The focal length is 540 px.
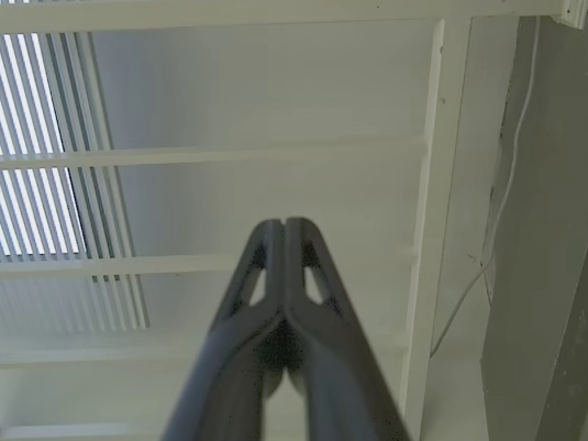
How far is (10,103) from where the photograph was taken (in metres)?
0.863

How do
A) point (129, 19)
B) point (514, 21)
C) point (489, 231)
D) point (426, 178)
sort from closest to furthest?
point (129, 19), point (426, 178), point (514, 21), point (489, 231)

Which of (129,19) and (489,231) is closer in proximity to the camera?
(129,19)

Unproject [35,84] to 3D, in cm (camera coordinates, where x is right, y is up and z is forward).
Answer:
(-42.4, 22.3, 85.0)

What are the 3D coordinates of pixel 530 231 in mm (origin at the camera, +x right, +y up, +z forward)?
(378, -17, 882)

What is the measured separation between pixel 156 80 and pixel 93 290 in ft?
1.410

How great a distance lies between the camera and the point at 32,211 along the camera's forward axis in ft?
3.150

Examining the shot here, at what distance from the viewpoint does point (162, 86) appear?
3.149ft

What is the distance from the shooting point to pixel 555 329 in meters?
0.827

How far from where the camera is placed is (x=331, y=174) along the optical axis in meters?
1.063

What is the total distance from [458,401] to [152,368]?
0.632 meters

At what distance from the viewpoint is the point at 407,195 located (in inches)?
43.26

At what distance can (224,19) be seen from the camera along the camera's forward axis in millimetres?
681

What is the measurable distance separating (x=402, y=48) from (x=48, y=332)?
0.896 metres

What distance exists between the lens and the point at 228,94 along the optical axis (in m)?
0.975

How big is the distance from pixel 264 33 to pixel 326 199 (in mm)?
352

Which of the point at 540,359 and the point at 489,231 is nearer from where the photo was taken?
the point at 540,359

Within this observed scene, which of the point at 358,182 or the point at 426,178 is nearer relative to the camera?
the point at 426,178

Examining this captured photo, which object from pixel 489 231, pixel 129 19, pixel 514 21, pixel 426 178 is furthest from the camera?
pixel 489 231

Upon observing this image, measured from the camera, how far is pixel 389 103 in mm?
1005

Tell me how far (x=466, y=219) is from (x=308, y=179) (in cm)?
32.5

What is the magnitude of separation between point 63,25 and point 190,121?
346 mm

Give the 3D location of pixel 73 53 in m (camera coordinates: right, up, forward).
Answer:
(-0.352, 0.266, 0.826)
